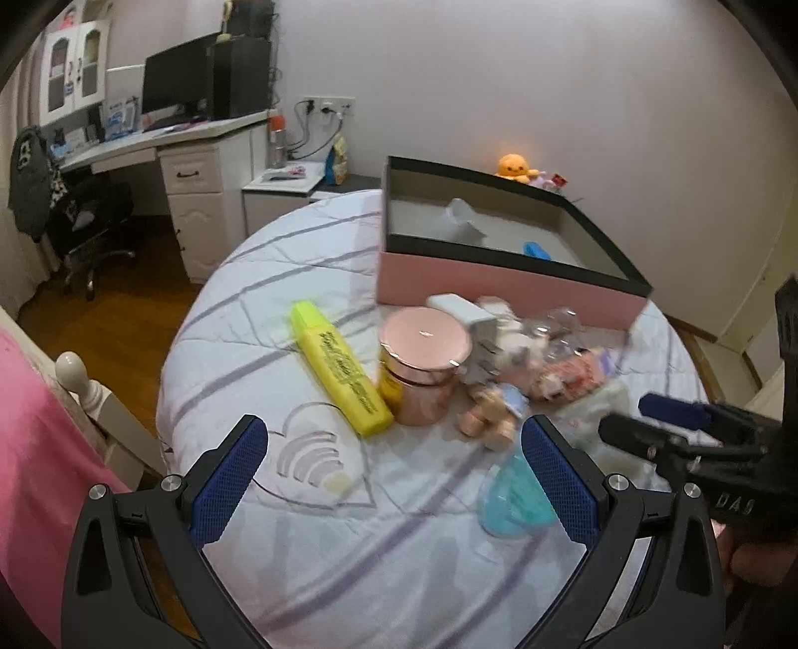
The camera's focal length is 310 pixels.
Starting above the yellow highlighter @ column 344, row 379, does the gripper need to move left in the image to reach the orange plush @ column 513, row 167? no
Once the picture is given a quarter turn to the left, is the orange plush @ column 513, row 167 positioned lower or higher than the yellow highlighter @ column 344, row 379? higher
